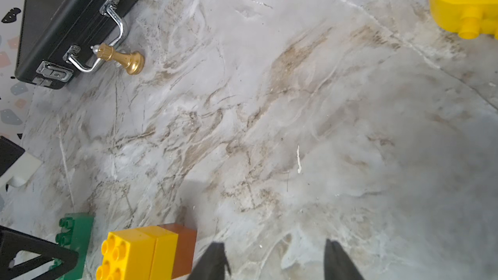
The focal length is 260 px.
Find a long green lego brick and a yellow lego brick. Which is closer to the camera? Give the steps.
Long green lego brick: at (76, 225), depth ≈ 30.1 cm
Yellow lego brick: at (128, 246), depth ≈ 18.1 cm
Comparison: 18.1 < 30.1
Closer: yellow lego brick
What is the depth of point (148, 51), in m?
0.333
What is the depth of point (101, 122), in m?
0.358
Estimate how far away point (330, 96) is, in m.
0.188
